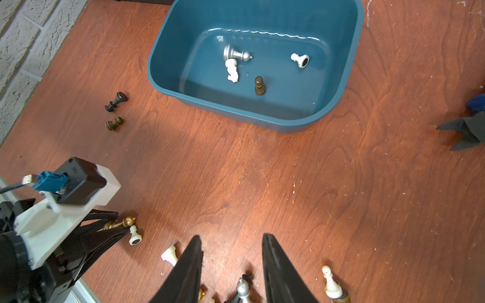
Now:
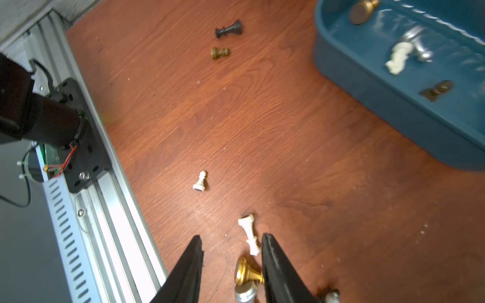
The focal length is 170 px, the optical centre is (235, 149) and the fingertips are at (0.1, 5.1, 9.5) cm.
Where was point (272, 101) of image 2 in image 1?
[164, 143]
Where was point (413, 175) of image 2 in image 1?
[274, 150]
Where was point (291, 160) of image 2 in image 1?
[190, 183]
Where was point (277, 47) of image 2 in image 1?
[155, 98]
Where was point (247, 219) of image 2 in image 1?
[167, 251]
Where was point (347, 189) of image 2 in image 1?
[235, 186]
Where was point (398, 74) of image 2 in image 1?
[238, 81]
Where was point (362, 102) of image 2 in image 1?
[222, 115]
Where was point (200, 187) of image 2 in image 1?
[137, 237]
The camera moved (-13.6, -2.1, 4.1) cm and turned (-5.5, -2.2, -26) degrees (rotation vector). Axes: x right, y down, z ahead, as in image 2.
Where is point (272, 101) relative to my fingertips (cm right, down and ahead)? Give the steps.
Same point in image 1: (164, 143)
Lens distortion: small
Corrected for the turn = (164, 143) rotated by (5.5, 2.2, 26) degrees = (184, 98)
Disparity in x = 184 - 272 = -88 px
Pixels from centre = 184 - 235 = -51 px
Depth = (focal length * move right - pixels from centre * move ahead) / disparity = (170 * (-13.6) - (-51) * 4.1) / (-88) = (-2312 - (-209.1)) / (-88) = -2102.9 / (-88) = 23.9 cm
Right of the camera ~ 5.2 cm
Down from the camera ~ -6.2 cm
Offset = (right, down, depth) - fingertips = (5.2, -6.2, 23.9) - (0.1, 5.1, 9.5) = (5.1, -11.3, 14.4) cm
Is that point where the fingertips would close? no
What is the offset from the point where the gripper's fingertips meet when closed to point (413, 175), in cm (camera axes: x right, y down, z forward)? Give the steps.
Same point in image 1: (274, 150)
Lens distortion: small
Corrected for the turn = (274, 150) rotated by (5.5, 2.2, 26) degrees = (280, 153)
Disparity in x = 280 - 413 = -133 px
Pixels from centre = 280 - 235 = 45 px
Depth = (focal length * move right - pixels from centre * move ahead) / disparity = (170 * (-13.6) - 45 * 4.1) / (-133) = (-2312 - 184.5) / (-133) = -2496.5 / (-133) = 18.8 cm
Right of the camera ~ 19.8 cm
Down from the camera ~ 2.6 cm
Offset = (right, down, depth) - fingertips = (19.8, 2.6, 18.8) - (0.1, 5.1, 9.5) = (19.7, -2.5, 9.3) cm
Is that point where the fingertips would close? no
